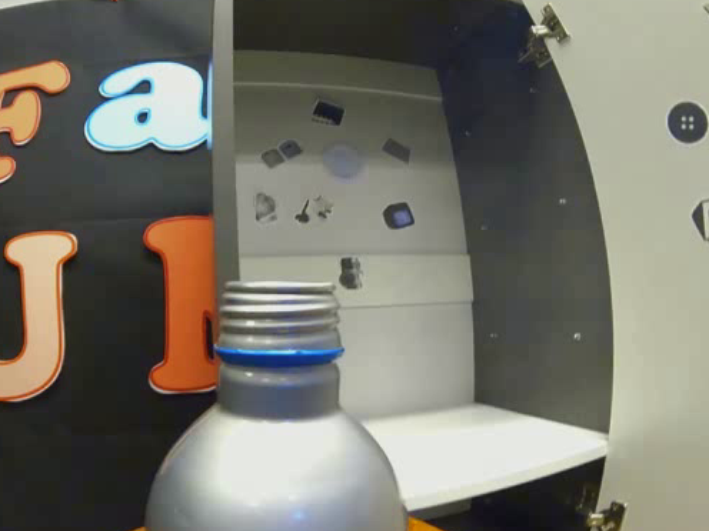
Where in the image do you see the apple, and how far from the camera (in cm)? I can't find the apple in this picture.
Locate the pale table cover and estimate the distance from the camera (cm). I can't tell, because I don't see any pale table cover.
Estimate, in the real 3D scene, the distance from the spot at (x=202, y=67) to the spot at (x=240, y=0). It comes to 33.9 cm.
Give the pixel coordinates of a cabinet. (x=392, y=224)
